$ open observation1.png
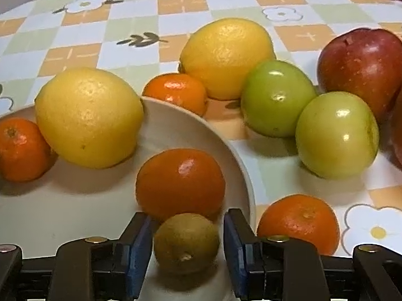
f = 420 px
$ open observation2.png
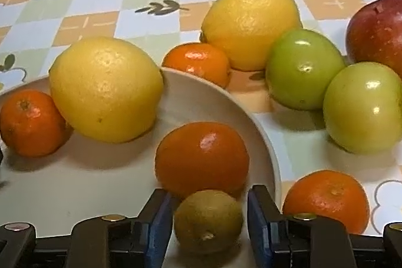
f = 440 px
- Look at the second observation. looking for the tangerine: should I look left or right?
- right
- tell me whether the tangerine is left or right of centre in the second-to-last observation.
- right
